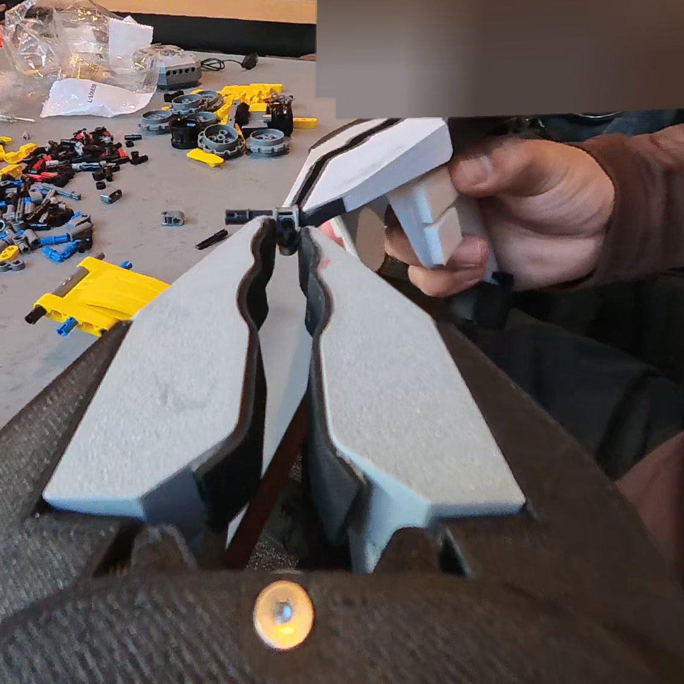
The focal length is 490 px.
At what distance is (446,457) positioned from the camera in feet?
0.247

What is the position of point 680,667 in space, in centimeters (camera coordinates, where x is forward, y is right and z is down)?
(5.9, 3.4, 3.2)

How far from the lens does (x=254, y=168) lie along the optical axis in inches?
15.31

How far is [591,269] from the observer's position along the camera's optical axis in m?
0.269

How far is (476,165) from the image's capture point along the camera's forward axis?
0.620ft

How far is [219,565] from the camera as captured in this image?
169 mm

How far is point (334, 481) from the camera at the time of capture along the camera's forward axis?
75 millimetres

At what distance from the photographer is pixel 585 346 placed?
1.238 feet

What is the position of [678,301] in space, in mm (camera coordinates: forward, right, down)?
(743, 466, -70)

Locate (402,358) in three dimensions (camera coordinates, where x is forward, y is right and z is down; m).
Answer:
(0.090, 0.010, 0.002)

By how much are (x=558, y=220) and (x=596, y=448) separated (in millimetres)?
151

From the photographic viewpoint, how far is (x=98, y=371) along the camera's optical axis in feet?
0.266

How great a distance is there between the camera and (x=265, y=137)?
412mm
